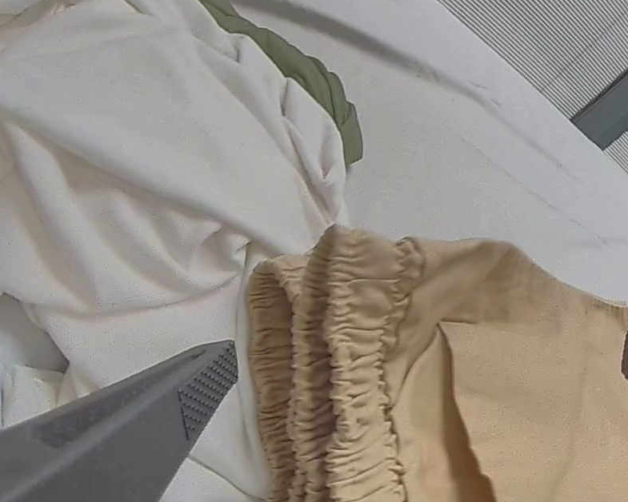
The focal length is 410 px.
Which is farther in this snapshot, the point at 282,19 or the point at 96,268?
the point at 282,19

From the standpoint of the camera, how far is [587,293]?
37.0 cm

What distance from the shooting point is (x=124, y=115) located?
0.138 m

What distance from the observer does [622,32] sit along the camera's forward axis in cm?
93.5

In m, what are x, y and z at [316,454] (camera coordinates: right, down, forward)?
(-0.001, 0.057, 0.116)

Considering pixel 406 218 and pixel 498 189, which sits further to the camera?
pixel 498 189

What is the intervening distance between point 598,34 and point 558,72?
18.1 centimetres

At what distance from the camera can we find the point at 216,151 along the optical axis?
0.511 ft

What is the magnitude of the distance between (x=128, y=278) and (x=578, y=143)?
1.055 metres

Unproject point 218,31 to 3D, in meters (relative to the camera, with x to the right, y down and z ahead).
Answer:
(-0.061, -0.123, 0.222)

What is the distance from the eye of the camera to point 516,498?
147 mm

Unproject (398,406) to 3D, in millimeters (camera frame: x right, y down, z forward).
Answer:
(25, 51, 133)

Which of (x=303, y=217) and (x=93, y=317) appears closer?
(x=93, y=317)

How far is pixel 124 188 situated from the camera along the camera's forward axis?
0.424ft

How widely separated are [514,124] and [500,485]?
1.936ft

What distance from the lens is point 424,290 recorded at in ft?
0.449

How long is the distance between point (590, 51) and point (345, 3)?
42.03 inches

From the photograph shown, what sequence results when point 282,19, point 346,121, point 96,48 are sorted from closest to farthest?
point 96,48 → point 346,121 → point 282,19

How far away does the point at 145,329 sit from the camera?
0.410 ft

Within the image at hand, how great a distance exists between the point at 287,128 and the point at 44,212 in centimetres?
12.2

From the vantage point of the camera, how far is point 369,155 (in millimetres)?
305

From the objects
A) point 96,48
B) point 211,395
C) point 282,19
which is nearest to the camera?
point 211,395

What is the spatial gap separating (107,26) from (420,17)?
24.27 inches
